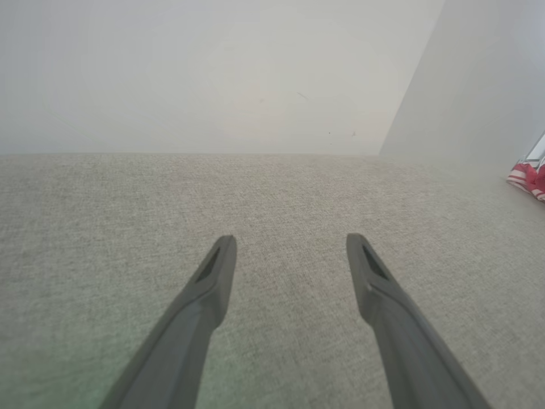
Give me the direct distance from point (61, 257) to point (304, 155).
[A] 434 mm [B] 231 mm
B
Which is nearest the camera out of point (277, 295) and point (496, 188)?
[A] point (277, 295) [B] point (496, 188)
A
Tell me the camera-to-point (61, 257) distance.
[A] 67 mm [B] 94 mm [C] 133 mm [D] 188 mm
C
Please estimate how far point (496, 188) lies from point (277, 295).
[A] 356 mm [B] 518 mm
A
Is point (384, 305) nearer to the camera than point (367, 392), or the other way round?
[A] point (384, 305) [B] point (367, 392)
A
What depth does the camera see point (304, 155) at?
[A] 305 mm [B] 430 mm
A
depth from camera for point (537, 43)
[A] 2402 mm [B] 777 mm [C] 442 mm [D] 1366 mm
B
